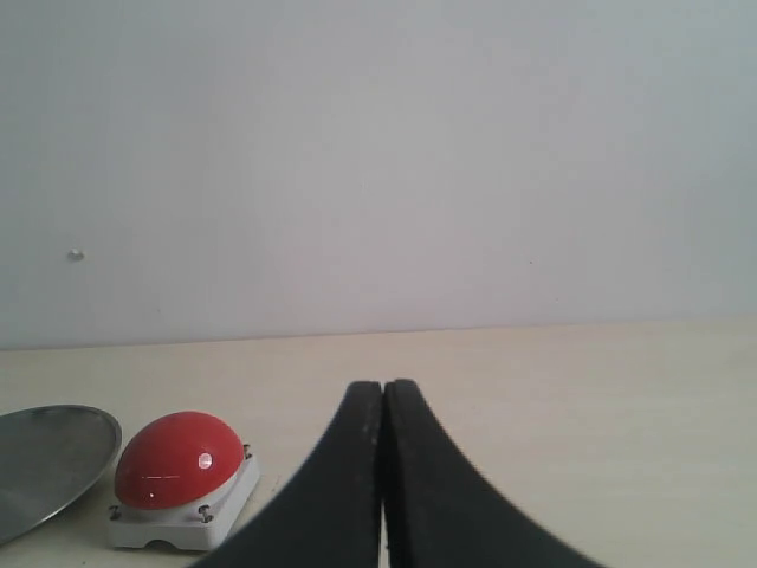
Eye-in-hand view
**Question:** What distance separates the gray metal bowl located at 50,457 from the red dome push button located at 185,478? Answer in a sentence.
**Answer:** The Euclidean distance from the gray metal bowl located at 50,457 to the red dome push button located at 185,478 measures 8.0 inches.

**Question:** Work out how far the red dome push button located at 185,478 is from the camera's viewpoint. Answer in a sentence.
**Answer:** The camera is separated from the red dome push button located at 185,478 by 15.6 inches.

